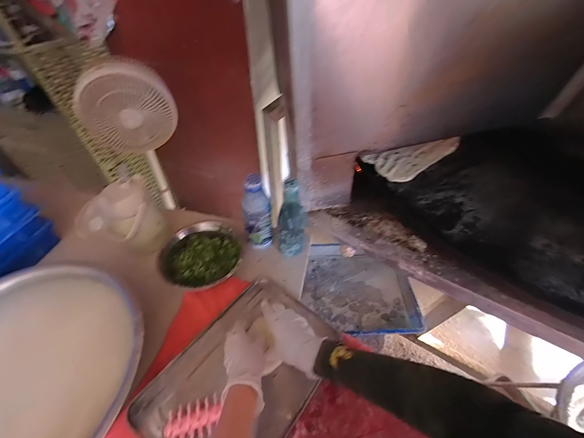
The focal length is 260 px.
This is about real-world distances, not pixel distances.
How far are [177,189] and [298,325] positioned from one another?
1.25 m

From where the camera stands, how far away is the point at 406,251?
58.1 centimetres

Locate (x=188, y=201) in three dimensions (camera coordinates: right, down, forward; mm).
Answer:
(-600, -103, 1520)

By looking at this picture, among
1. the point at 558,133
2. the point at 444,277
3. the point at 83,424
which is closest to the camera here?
the point at 83,424

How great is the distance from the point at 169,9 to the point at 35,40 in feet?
1.51

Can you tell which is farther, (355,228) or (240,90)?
(240,90)

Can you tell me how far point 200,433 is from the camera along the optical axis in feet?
1.37

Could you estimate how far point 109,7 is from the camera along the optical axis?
0.88m

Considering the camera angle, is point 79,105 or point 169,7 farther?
point 169,7

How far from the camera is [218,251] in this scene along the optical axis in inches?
24.95

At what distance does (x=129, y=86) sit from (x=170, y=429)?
2.656 ft

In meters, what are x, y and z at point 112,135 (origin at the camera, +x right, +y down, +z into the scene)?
(-0.545, -0.254, 0.796)

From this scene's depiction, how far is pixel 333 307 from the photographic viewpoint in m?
0.89

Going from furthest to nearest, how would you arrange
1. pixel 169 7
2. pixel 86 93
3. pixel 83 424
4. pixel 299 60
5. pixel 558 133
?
1. pixel 169 7
2. pixel 86 93
3. pixel 558 133
4. pixel 83 424
5. pixel 299 60

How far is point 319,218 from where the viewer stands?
2.088 feet

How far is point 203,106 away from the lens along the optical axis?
4.025ft

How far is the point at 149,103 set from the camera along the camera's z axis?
0.78 m

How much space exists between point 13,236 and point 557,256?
1.10m

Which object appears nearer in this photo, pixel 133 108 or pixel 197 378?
pixel 197 378

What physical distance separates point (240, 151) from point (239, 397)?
1.13 metres

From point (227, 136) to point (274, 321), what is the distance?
3.429 ft

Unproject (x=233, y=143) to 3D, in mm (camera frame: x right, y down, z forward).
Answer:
(-290, -375, 1300)

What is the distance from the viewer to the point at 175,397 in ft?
1.52
